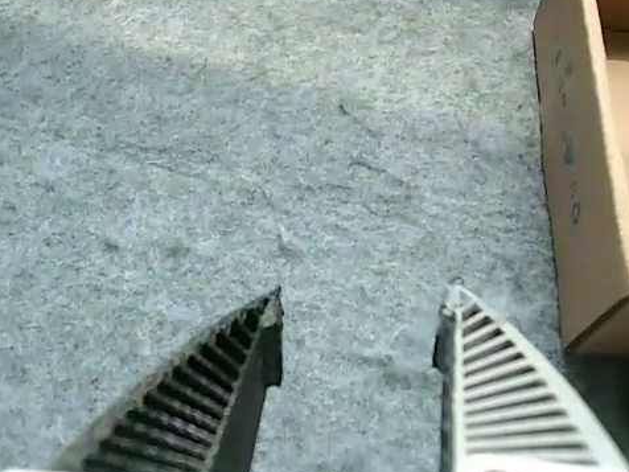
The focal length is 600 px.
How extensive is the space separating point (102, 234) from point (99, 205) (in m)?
0.013

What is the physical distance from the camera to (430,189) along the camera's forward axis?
0.225 m

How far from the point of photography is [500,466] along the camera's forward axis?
0.261 feet

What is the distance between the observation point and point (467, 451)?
8.4 centimetres

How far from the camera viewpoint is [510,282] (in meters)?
0.206

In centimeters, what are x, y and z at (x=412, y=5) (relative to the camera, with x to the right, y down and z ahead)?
(4.6, -10.7, 27.4)

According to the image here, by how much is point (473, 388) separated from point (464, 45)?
7.87 inches

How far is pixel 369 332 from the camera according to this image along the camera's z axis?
0.652 ft

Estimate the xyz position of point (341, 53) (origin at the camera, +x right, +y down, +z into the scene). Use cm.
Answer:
(1.2, -8.0, 26.0)

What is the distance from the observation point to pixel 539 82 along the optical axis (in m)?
0.243

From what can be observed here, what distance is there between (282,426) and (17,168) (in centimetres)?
14.6

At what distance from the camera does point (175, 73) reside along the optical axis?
10.16 inches

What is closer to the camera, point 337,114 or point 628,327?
point 628,327

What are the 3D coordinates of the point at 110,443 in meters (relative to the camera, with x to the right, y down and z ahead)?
(-0.029, 0.030, 0.087)

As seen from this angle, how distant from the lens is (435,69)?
0.254 metres

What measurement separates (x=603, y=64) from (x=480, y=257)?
0.241 feet

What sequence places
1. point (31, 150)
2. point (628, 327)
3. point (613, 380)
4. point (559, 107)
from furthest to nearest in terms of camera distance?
1. point (31, 150)
2. point (559, 107)
3. point (613, 380)
4. point (628, 327)

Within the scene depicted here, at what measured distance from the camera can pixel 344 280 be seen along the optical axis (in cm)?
20.8

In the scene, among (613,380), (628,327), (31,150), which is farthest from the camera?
(31,150)

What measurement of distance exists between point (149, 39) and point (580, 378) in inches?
8.74

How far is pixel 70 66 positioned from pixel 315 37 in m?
0.109

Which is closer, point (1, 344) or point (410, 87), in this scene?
point (1, 344)
